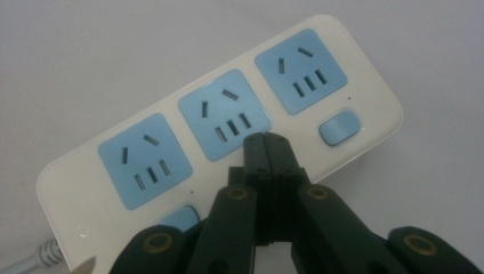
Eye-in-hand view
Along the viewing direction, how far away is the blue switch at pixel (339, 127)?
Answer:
around 11.1 cm
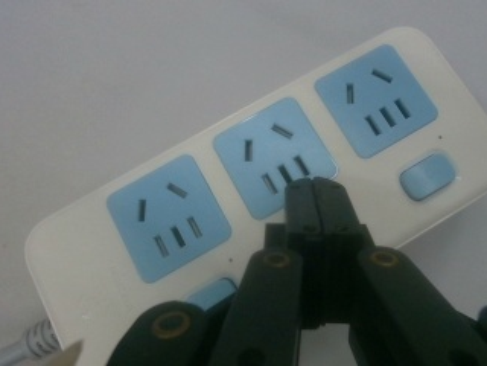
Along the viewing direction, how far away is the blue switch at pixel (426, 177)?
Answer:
around 11.2 cm
